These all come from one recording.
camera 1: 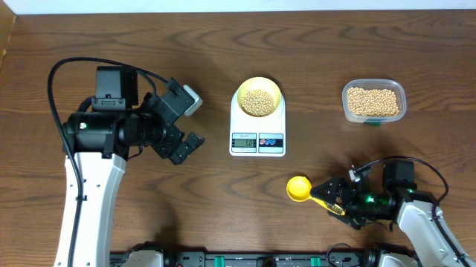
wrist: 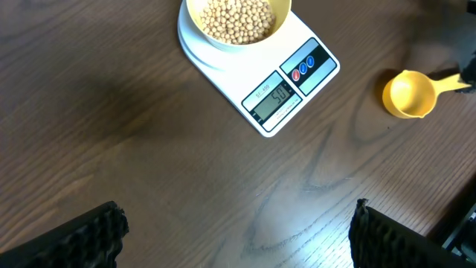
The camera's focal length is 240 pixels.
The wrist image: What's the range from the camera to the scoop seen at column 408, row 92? 35.6 centimeters from the camera.
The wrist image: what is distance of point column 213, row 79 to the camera Maybe 32.1 centimeters.
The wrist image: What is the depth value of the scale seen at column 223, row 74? The depth is 32.1 centimeters.
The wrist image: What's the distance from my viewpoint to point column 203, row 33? The camera is 26.6 centimeters from point column 203, row 33.
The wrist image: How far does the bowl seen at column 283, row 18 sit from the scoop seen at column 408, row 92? Around 22.8 centimeters, point to point.
